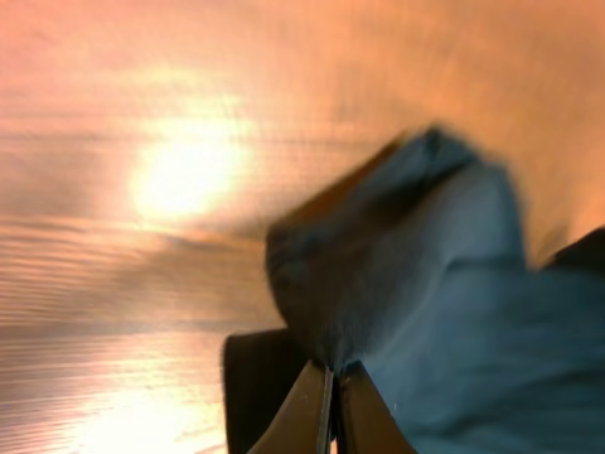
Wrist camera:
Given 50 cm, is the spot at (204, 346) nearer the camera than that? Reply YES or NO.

YES.

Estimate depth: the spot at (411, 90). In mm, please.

~404 mm.

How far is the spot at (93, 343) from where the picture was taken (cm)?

~30.5 cm.

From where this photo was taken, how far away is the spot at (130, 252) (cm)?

~31.1 cm.

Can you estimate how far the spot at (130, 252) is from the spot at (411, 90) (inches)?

~11.7 in.

